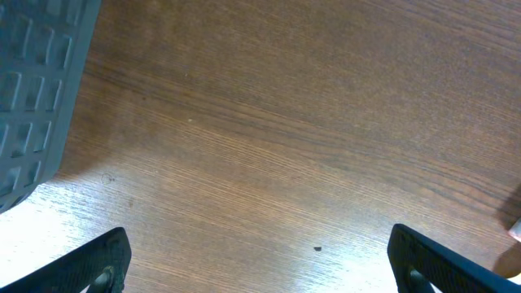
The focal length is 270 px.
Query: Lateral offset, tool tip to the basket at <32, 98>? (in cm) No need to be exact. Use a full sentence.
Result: The arm's lateral step to align the jaws with the basket at <32, 98> is 18cm to the left.
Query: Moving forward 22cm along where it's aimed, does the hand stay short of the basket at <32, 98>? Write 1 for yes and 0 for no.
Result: 0
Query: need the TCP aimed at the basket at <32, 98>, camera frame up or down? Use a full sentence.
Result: Pointing the TCP at the basket at <32, 98> means moving it in the image up.
